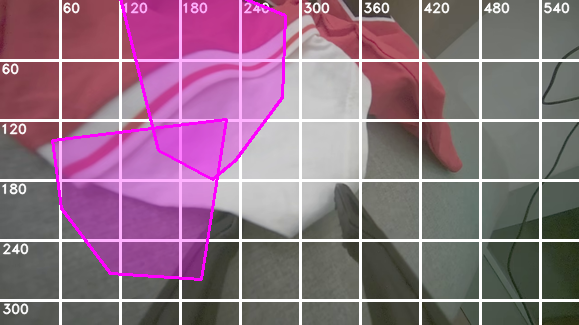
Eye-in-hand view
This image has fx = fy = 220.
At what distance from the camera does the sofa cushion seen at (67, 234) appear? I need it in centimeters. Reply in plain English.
The camera is separated from the sofa cushion seen at (67, 234) by 6.8 centimetres.
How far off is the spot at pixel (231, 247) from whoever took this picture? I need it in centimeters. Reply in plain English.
The distance between the lens and the spot at pixel (231, 247) is 8.0 centimetres.
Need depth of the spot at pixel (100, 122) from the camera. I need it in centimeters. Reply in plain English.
From the viewpoint of this photo, the spot at pixel (100, 122) is 8.1 centimetres away.
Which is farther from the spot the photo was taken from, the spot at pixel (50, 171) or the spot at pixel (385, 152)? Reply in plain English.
Given the spot at pixel (50, 171) and the spot at pixel (385, 152), the farther one from the lens is the spot at pixel (385, 152).
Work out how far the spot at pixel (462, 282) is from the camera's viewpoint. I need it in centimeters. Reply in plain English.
Relative to the camera, the spot at pixel (462, 282) sits at a depth of 17.5 centimetres.
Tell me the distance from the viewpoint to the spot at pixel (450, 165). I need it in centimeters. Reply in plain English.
The distance from the camera to the spot at pixel (450, 165) comes out to 21.9 centimetres.
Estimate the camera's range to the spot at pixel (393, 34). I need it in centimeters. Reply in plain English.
The depth of the spot at pixel (393, 34) is 15.7 centimetres.
